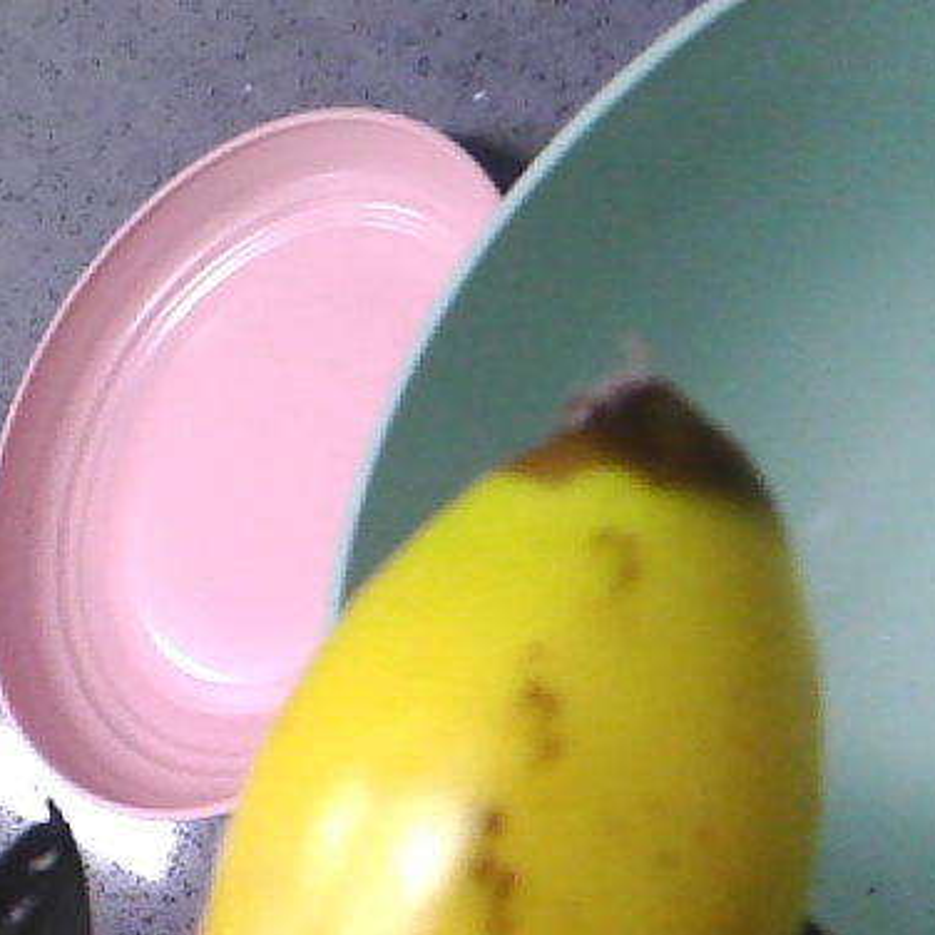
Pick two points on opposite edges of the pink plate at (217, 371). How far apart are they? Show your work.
Physical span ≈ 19.1 cm
Edge pixels: (64, 772), (333, 111)
Span in the image = sqrt((333 - 64)^2 + (772 - 111)^2) = 714 px
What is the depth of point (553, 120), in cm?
31.5
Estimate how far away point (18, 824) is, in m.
0.370
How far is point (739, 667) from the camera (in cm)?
7.5
